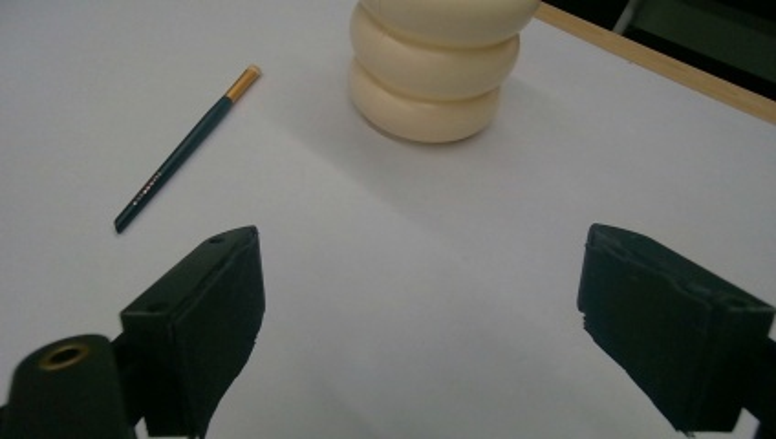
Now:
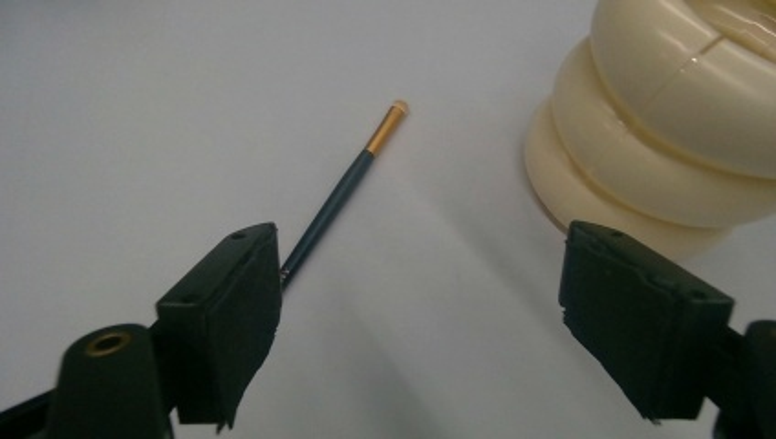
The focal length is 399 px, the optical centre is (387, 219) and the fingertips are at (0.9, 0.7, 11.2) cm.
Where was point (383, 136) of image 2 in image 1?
[239, 88]
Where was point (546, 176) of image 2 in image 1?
[360, 93]
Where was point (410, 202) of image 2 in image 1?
[264, 129]
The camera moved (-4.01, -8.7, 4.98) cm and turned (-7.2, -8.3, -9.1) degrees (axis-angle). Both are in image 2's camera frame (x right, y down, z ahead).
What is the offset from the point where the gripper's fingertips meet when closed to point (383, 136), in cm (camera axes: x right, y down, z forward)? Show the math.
Same point in image 1: (239, 88)
Lens distortion: small
With the camera's turn undone = (239, 88) rotated by (7.2, 8.3, 9.1) degrees = (322, 18)
Disparity in y = 18 - 136 = -118 px
Pixels from centre = 18 - 219 = -201 px
Depth = (focal length · move down - pixels from centre · move ahead) / disparity = (399 · (-8.7) - (-201) · 4.98) / (-118) = (-3471.3 - (-1000.98)) / (-118) = -2470.32 / (-118) = 20.9 cm
Right of the camera = (x - centre x) · depth / focal length = (383 - 387) · 20.9 / 399 = -0.2 cm
Down from the camera = (y - centre y) · depth / focal length = (136 - 219) · 20.9 / 399 = -4.3 cm
Offset = (right, down, depth) - fingertips = (-0.2, -4.3, 20.9) - (0.9, 0.7, 11.2) = (-1.1, -5.0, 9.7) cm
Between the fingers? no
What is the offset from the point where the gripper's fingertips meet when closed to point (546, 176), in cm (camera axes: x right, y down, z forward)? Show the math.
Same point in image 1: (360, 93)
Lens distortion: small
With the camera's turn undone = (360, 93) rotated by (7.2, 8.3, 9.1) degrees = (443, 37)
Disparity in y = 37 - 176 = -139 px
Pixels from centre = 37 - 219 = -182 px
Depth = (focal length · move down - pixels from centre · move ahead) / disparity = (399 · (-8.7) - (-182) · 4.98) / (-139) = (-3471.3 - (-906.36)) / (-139) = -2564.94 / (-139) = 18.5 cm
Right of the camera = (x - centre x) · depth / focal length = (546 - 387) · 18.5 / 399 = 7.4 cm
Down from the camera = (y - centre y) · depth / focal length = (176 - 219) · 18.5 / 399 = -2.0 cm
Offset = (right, down, depth) - fingertips = (7.4, -2.0, 18.5) - (0.9, 0.7, 11.2) = (6.5, -2.7, 7.3) cm
Between the fingers? no
